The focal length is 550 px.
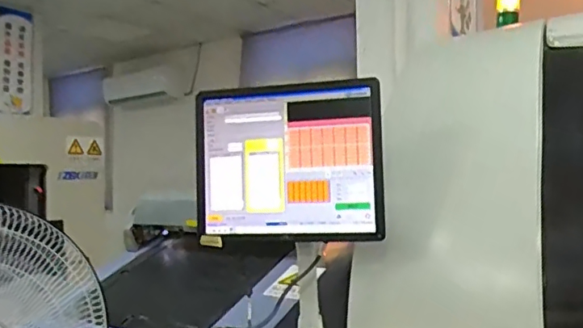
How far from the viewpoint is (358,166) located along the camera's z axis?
1063mm

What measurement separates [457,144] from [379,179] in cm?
27.3

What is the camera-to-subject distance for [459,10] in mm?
2282

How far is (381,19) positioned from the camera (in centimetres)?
224.1

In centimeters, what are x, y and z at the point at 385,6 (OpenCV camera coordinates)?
(37.9, -63.6, 220.8)

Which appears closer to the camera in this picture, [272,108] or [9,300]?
[9,300]

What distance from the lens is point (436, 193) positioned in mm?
1216

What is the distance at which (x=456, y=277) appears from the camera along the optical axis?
125.3 centimetres

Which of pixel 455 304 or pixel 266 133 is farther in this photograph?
pixel 455 304

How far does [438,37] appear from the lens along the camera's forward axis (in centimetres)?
218.8

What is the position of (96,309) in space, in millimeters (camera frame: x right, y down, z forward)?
(-357, 267, 1003)

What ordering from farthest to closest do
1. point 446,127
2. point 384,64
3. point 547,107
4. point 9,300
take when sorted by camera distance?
point 384,64
point 446,127
point 547,107
point 9,300

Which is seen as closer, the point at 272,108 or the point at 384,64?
the point at 272,108

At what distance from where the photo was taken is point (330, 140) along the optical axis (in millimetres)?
1081

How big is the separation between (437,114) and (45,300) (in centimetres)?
87.9

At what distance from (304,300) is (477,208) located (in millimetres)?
447

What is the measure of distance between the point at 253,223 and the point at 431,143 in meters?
0.429

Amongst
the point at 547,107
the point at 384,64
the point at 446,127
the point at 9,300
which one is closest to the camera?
the point at 9,300

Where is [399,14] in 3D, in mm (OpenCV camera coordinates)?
(427, -590, 2170)

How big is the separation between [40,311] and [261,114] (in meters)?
0.554

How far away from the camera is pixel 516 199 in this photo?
1.255 m

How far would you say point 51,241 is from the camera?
3.350 feet

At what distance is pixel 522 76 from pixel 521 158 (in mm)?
215
